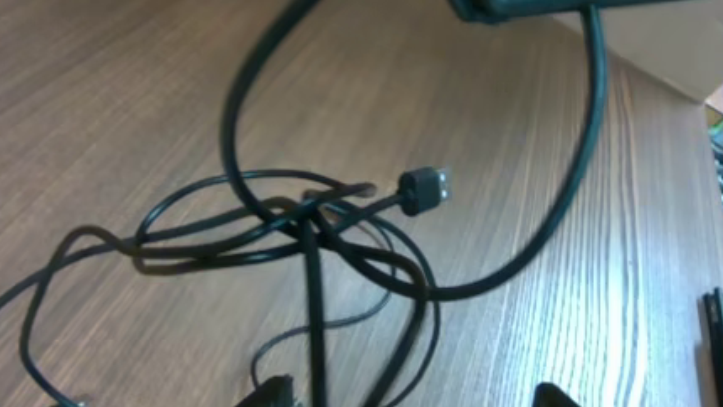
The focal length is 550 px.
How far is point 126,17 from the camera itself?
0.501 meters

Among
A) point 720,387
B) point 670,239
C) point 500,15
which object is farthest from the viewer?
point 670,239

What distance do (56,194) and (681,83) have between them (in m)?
0.821

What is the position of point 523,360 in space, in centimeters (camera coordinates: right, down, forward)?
(13.0, 12.5, 42.1)

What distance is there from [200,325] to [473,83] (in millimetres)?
407

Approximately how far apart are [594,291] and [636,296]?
52mm

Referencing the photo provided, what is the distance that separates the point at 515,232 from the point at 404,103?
173 millimetres

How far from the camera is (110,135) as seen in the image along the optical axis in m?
0.425

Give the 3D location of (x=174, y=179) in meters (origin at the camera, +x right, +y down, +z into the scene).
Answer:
(-0.137, -0.018, 0.420)

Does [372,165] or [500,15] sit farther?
[372,165]

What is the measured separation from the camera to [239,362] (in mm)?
355

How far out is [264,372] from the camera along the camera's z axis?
1.169 ft

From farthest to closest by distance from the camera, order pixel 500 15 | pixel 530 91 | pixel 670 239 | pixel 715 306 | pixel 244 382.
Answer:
pixel 530 91, pixel 670 239, pixel 715 306, pixel 244 382, pixel 500 15

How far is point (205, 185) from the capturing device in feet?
1.395

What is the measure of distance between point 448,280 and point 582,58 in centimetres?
47.1

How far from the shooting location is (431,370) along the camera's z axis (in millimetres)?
392

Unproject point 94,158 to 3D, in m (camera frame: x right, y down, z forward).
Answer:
(-0.188, -0.032, 0.410)

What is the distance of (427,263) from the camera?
0.449 m

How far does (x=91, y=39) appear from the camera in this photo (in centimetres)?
47.4

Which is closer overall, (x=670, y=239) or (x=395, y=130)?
(x=395, y=130)

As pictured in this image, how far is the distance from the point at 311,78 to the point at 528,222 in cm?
25.1

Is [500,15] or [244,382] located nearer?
[500,15]

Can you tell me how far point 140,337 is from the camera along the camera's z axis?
1.137 feet
